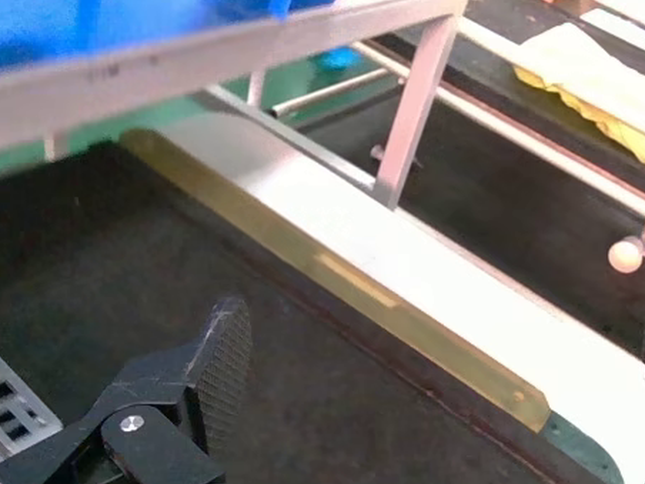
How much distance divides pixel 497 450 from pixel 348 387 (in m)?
0.120

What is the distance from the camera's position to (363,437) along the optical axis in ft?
1.382

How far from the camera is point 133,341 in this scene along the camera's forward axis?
1.462 ft

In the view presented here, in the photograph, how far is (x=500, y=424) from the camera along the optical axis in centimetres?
43.2

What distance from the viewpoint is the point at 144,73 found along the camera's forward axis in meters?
0.327

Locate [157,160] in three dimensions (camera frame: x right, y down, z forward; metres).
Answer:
(-0.146, -0.072, 0.595)

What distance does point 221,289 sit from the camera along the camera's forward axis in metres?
0.503

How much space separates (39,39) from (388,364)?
1.027 ft

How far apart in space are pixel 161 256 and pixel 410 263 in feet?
0.747

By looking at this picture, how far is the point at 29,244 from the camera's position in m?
0.483

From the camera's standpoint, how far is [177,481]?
0.307ft

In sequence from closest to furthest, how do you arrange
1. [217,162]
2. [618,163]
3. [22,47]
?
[22,47]
[217,162]
[618,163]

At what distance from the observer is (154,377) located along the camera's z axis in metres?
0.125

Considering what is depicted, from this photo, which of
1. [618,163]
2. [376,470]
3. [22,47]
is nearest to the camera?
[22,47]

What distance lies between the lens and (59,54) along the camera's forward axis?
0.289 meters

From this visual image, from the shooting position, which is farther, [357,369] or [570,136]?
[570,136]

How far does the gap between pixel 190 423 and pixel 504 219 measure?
132.4 cm

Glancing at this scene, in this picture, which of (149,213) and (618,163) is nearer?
(149,213)

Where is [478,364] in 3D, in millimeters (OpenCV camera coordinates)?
(128, 101, 492)

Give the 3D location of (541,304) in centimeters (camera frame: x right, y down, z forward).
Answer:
(22.3, 6.4, 60.7)

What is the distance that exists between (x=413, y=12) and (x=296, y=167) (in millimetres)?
215

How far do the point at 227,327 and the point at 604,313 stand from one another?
1.236m

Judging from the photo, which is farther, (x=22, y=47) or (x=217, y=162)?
(x=217, y=162)
